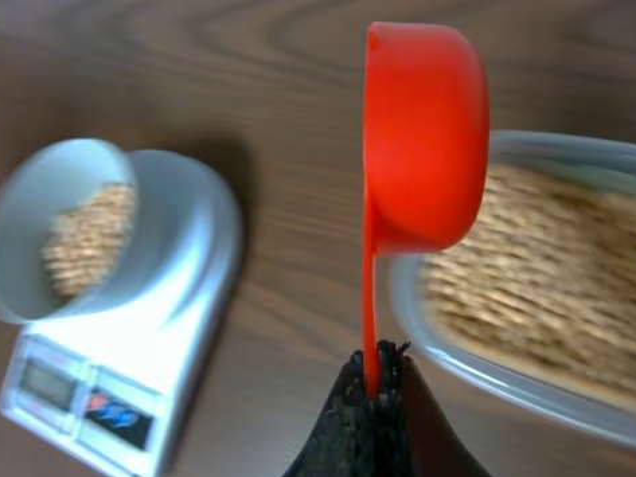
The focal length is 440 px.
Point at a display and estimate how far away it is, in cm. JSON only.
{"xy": [46, 383], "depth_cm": 32.0}
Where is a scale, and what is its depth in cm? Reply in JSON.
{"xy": [104, 368], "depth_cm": 30.4}
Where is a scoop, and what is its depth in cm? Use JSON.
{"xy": [426, 82], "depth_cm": 10.3}
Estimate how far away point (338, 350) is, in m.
0.281
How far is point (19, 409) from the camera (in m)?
0.325
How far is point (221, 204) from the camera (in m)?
0.308
